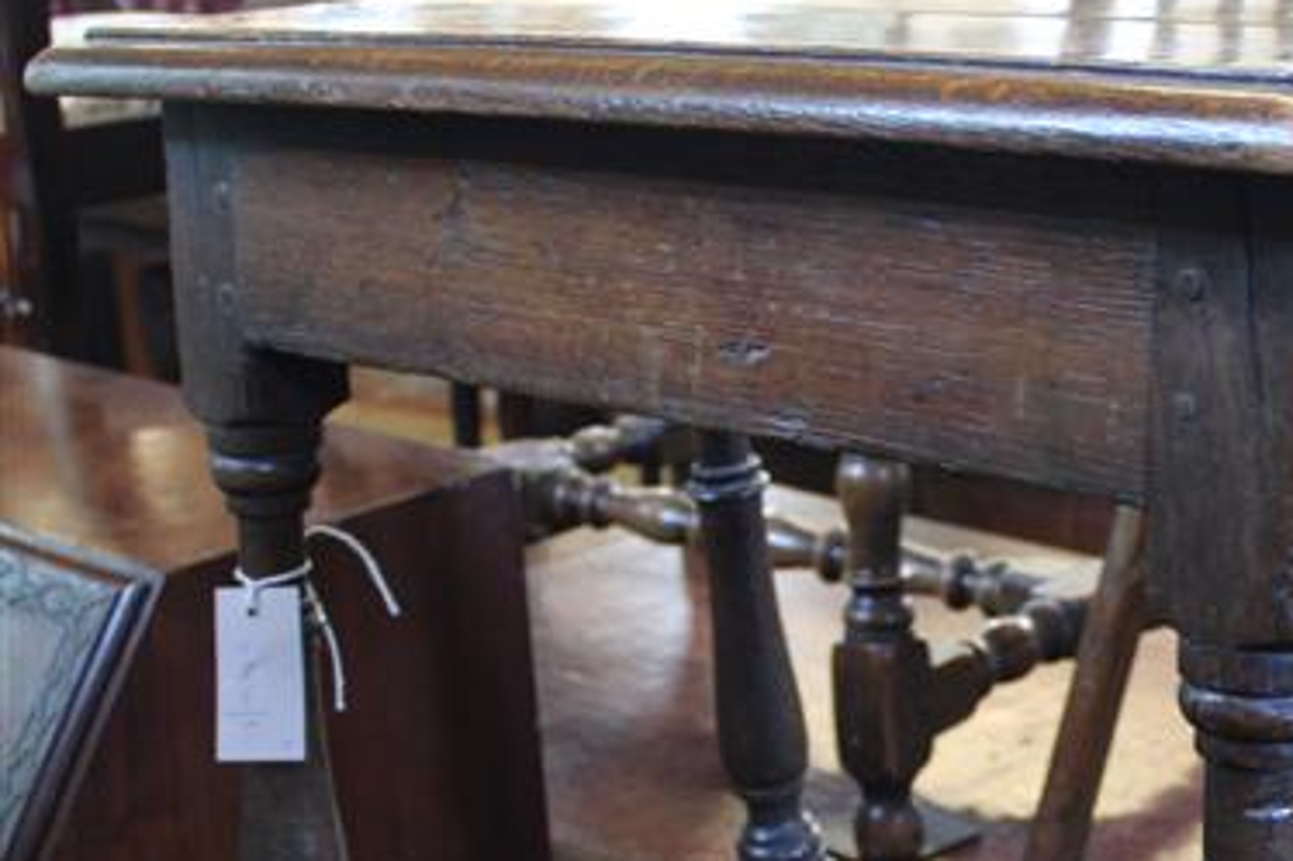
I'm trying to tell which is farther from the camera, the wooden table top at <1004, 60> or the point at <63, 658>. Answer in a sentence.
Of the wooden table top at <1004, 60> and the point at <63, 658>, the one with the larger depth is the point at <63, 658>.
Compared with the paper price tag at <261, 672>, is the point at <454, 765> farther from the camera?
yes
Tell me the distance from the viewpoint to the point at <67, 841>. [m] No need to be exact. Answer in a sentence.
The camera's distance to the point at <67, 841> comes out to 1.4 metres.
